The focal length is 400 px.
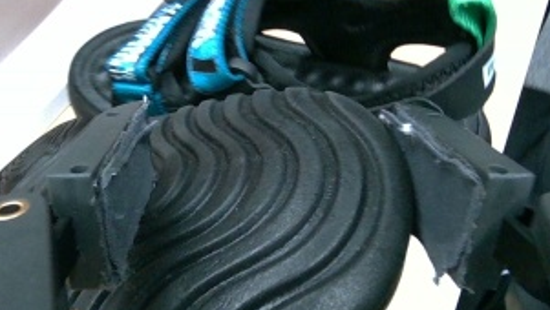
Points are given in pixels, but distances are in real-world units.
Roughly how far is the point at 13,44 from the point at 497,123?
0.905ft

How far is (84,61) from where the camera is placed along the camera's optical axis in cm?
18.1

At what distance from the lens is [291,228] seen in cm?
8.3

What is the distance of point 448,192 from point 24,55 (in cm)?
24.3

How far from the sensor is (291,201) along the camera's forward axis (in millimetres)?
87

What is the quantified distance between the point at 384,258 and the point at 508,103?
0.538ft

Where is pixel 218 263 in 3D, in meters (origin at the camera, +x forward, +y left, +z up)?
(0.081, 0.012, -0.022)

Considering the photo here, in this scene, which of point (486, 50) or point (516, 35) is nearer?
point (486, 50)

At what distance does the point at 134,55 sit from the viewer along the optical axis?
148 mm

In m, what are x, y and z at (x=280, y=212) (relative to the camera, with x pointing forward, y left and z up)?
(0.086, -0.001, -0.012)

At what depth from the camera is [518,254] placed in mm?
72

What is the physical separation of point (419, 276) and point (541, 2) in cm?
18.5

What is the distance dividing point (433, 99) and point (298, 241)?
0.217 ft

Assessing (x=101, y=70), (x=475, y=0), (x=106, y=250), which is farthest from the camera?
(x=101, y=70)

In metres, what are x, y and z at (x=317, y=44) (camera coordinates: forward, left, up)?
(0.174, -0.018, 0.048)

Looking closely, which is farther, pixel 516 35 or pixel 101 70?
pixel 516 35

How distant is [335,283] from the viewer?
7.7 centimetres

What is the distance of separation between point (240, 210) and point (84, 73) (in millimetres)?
132

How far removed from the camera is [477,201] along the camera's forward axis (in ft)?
0.243

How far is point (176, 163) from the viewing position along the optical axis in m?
0.098

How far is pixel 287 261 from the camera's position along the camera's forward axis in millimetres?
79

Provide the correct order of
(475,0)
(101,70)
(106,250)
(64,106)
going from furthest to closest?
(64,106), (101,70), (475,0), (106,250)

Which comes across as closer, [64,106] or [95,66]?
[95,66]
